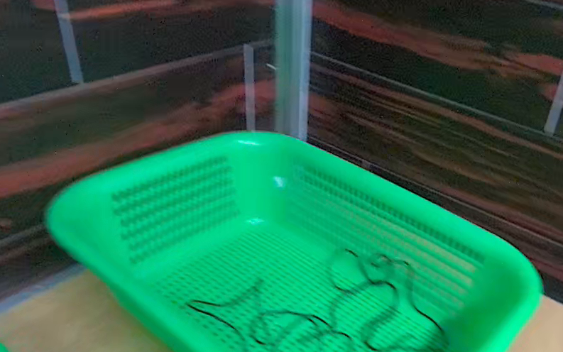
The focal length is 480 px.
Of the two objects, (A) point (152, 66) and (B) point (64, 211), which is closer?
(B) point (64, 211)

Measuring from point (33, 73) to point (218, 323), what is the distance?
0.246 meters

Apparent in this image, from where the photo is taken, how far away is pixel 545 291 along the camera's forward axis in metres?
0.528

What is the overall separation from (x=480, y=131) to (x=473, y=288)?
0.198 meters

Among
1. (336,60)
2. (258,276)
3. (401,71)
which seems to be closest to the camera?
(258,276)

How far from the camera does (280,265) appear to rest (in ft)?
1.675

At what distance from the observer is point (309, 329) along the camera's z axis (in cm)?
42.9

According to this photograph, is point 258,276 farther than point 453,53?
No

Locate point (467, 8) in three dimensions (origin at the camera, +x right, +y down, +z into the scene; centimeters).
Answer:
(19.7, -16.1, 51.2)

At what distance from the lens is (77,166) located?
51.1 cm

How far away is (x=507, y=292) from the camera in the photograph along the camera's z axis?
0.374 metres

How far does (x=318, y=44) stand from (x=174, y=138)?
0.217 metres

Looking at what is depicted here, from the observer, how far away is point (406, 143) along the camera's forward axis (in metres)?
0.607

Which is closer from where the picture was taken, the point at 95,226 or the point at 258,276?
the point at 95,226

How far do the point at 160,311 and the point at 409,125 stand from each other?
39.5cm

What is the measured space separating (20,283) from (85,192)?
0.439 feet

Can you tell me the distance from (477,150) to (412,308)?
0.203 m

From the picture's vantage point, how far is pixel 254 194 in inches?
22.16

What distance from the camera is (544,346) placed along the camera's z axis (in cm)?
41.5

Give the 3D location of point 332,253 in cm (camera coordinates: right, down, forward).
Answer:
(5.9, 8.0, 52.0)

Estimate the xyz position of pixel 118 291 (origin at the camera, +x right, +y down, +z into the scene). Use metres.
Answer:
(-0.108, 0.076, 0.342)

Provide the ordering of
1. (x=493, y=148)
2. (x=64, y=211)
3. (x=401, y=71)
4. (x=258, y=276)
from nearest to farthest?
(x=64, y=211)
(x=258, y=276)
(x=493, y=148)
(x=401, y=71)

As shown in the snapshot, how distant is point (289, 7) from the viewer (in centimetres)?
63.6
